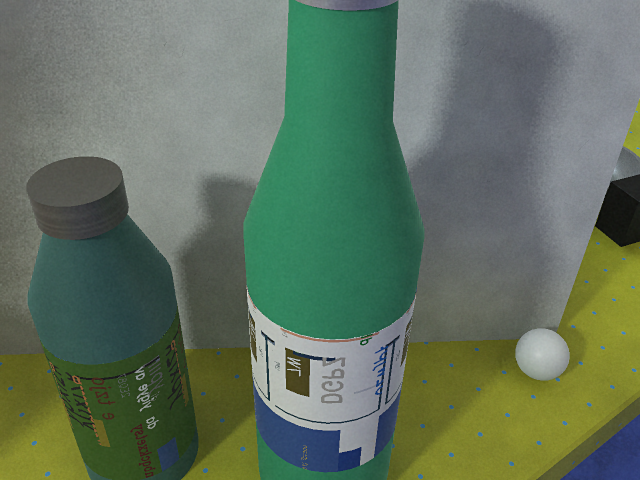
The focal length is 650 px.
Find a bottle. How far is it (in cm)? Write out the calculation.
Pixel: (110, 325)
Edges: (38, 333), (177, 309)
Size in pixels = √((177 - 38)² + (333 - 309)²) = 141 px
Actual size ≈ 4.9 cm
Depth = focal length · actual size / size in pixels = 650 · 4.9 / 141 = 22.6 cm
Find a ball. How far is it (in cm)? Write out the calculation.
Pixel: (542, 354)
Edges: (523, 335), (561, 373)
Size in pixels = √((561 - 523)² + (373 - 335)²) = 54 px
Actual size ≈ 2.6 cm
Depth = focal length · actual size / size in pixels = 650 · 2.6 / 54 = 31.3 cm
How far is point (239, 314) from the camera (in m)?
0.339
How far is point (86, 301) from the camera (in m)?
0.216
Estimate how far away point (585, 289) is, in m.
0.398
